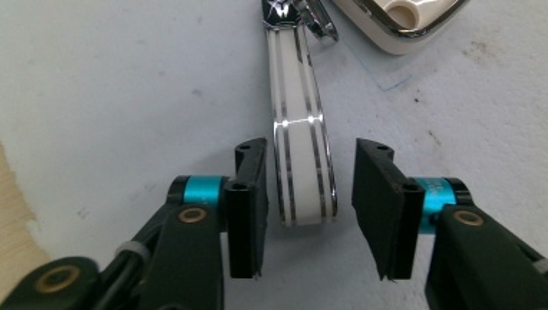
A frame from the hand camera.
Q1. In this picture, how far from the camera is the fob near <399, 10>? Answer in cm.
A1. 11.0 centimetres

Q2. The strap near <297, 134> — depth? Answer in cm.
A2. 10.1 centimetres

Q3. Estimate how far from the lens pixel <352, 94> is. Answer in cm.
A3. 12.0 centimetres

Q4. depth of pixel <478, 58>
Answer in cm.
A4. 12.0 centimetres

Q5. how far away is pixel <415, 35> from the camera in this shot
Answer in cm.
A5. 10.8 centimetres

Q6. Not the pixel distance, the real one: how far is the fob near <399, 10> from pixel <357, 102>? Answer in cm.
A6. 3.6 centimetres

Q7. How far into the scene is pixel <304, 243>, counting from the camera? Answer in cm.
A7. 11.2 centimetres

Q8. What's the z-distance of pixel <104, 142> from the camera? Answer in cm.
A8. 12.0 centimetres

